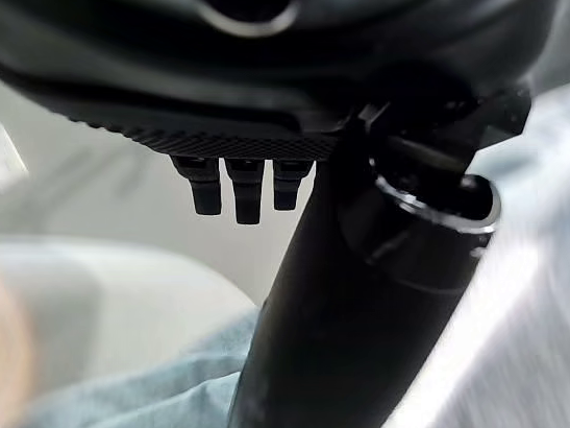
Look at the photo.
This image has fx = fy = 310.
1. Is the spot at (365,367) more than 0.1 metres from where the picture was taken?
Nope.
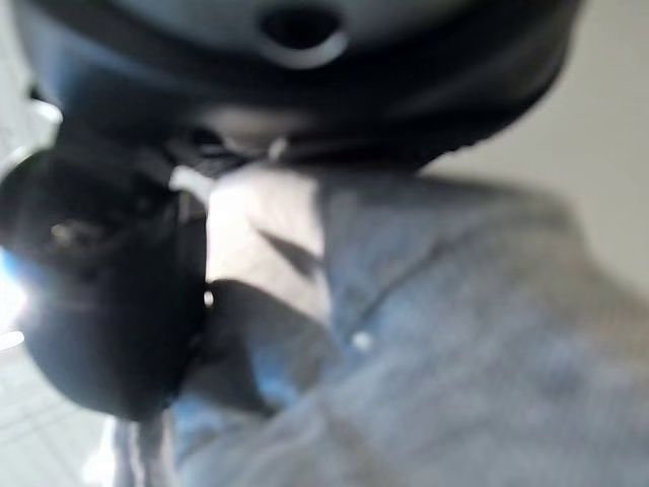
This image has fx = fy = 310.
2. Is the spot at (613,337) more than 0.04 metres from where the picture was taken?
Yep.
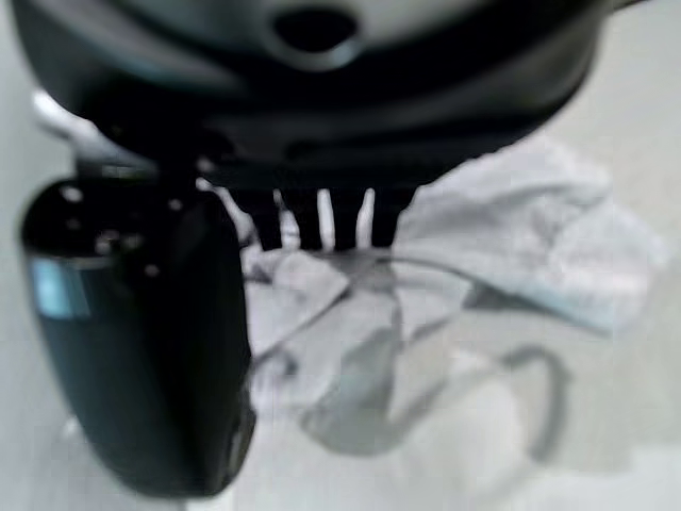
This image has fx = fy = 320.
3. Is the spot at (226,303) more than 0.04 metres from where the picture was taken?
Yep.
